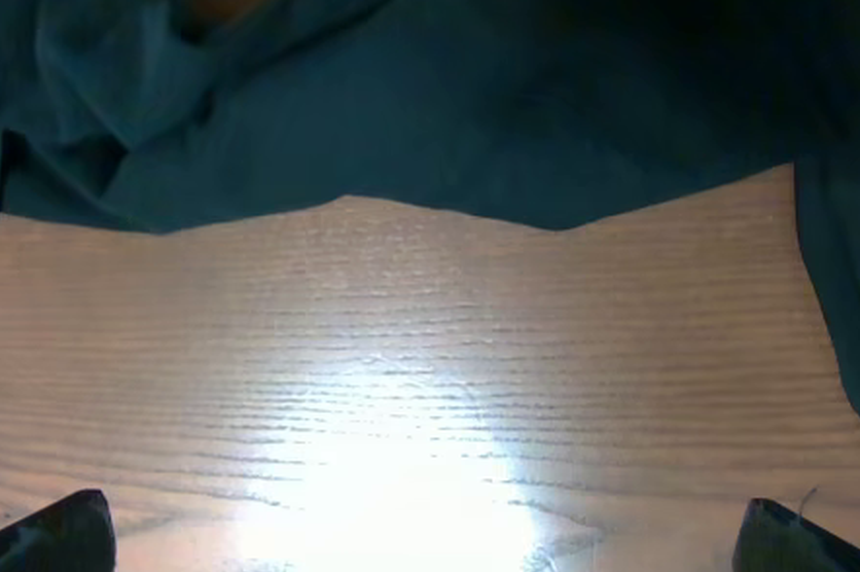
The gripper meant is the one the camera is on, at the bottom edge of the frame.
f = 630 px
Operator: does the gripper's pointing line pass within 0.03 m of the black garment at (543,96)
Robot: No
